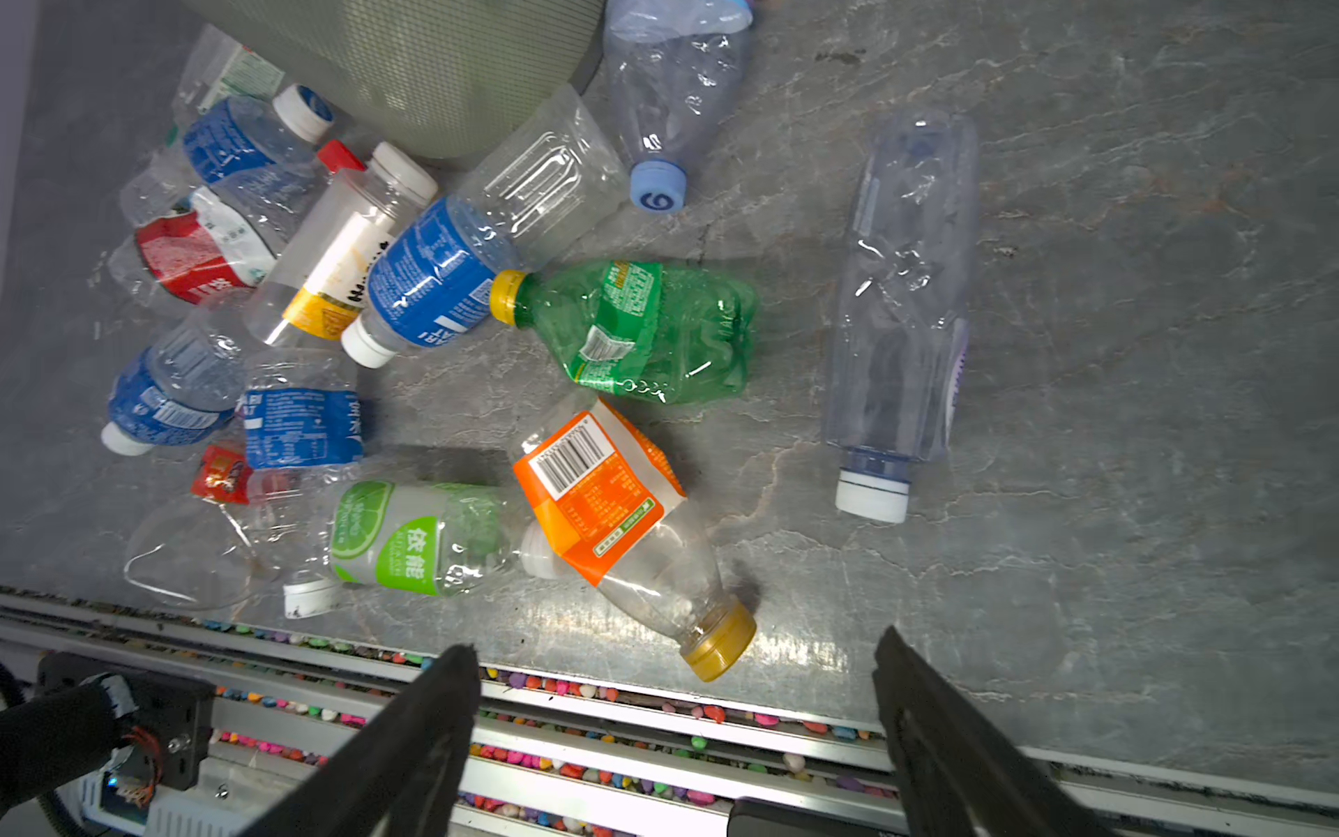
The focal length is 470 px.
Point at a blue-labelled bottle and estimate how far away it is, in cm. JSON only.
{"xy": [546, 187], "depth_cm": 26.5}
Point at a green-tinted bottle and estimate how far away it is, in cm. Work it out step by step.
Pixel: (644, 329)
Endpoints: (492, 312), (750, 344)
Size in pixels = sqrt((750 - 492)**2 + (344 - 312)**2) = 260 px
Physical size ~ 15.0 cm
Depth = focal length * physical size / size in pixels = 470 * 15.0 / 260 = 27.1 cm
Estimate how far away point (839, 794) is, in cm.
25.7
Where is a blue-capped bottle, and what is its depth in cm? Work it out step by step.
Pixel: (676, 44)
Endpoints: (613, 106), (734, 106)
Size in pixels = 734 - 613 = 121 px
Physical size ~ 7.4 cm
Depth = focal length * physical size / size in pixels = 470 * 7.4 / 121 = 28.7 cm
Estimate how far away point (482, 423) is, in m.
0.33
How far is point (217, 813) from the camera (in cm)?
35.4
